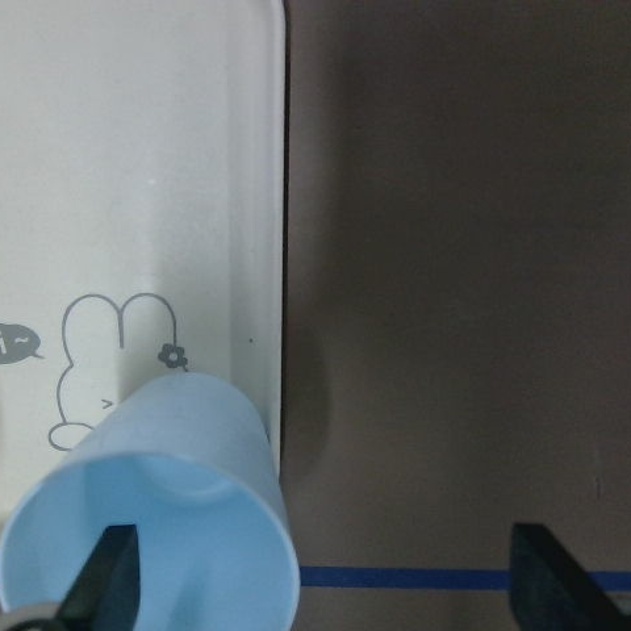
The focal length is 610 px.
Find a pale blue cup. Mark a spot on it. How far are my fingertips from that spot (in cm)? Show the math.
Where the fingertips would meet: at (330, 536), depth ≈ 16.0 cm
Pale blue cup: at (234, 575), depth ≈ 19.4 cm
Forward = object depth - fingertip depth = 19.4 - 16.0 = 3.4 cm
Right of the fingertips ≈ -2.8 cm
Down from the fingertips ≈ 2.4 cm
Total distance = sqrt(forward^2 + right^2 + down^2) = sqrt(3.4^2 + (-2.8)^2 + 2.4^2) = 5.0 cm
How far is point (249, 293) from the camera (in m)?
0.220
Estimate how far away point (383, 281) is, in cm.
22.2
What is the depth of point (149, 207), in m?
0.212
